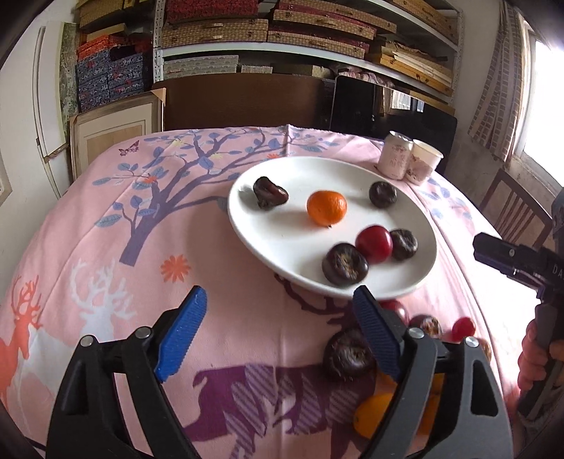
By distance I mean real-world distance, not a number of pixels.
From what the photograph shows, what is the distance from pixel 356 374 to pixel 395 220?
0.22 m

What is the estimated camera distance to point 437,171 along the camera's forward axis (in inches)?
46.04

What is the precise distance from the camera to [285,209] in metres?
0.27

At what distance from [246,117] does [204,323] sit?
1049 mm

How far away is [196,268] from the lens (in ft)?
0.64

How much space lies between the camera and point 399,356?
0.06 m

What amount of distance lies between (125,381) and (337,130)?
3.888 ft

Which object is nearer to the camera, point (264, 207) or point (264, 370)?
point (264, 370)

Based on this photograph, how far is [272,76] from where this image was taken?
86.7 centimetres

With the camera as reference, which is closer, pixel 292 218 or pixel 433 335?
pixel 433 335

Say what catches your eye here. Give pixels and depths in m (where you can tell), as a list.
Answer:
- white plate (292,230): 0.241 m
- red plum (374,245): 0.190 m
- wooden chair (510,208)
- dark fruit (347,355): 0.130 m

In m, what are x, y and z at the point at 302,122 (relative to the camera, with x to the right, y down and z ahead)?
(0.121, -0.570, 1.019)

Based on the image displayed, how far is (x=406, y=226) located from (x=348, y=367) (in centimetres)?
21.2

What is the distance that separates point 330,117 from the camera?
1.01 metres

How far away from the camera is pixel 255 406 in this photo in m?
0.11

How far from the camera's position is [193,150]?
39.1 cm

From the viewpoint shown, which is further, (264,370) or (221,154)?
(221,154)

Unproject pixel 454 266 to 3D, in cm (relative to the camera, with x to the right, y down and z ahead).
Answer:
(24.4, 4.6, 22.5)
